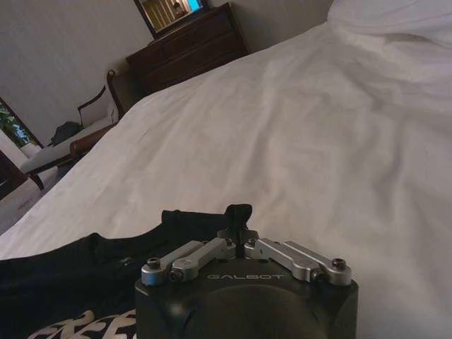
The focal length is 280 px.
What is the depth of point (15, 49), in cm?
331.2
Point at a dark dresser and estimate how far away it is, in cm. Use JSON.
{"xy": [207, 42], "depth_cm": 261.7}
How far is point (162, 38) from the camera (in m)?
2.641
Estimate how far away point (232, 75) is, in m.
1.011
